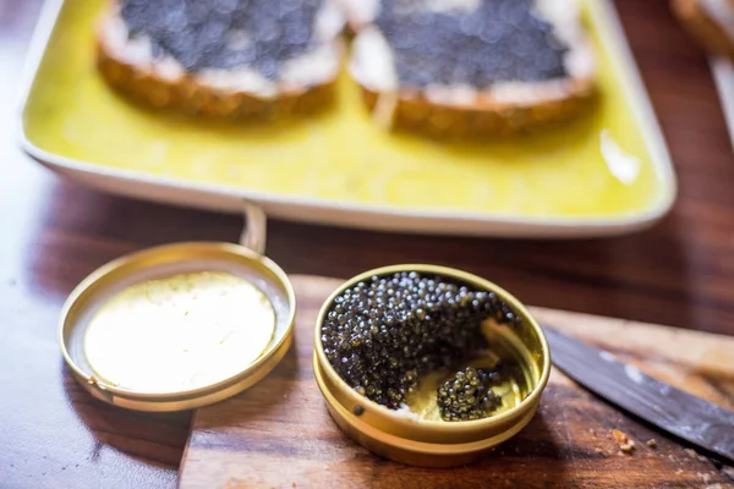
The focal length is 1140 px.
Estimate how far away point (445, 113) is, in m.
0.43
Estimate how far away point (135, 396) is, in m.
0.31
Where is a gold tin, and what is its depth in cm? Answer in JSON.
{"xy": [423, 432], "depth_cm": 30.0}
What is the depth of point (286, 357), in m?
0.34
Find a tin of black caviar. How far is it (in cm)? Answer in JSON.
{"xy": [428, 363], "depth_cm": 32.9}
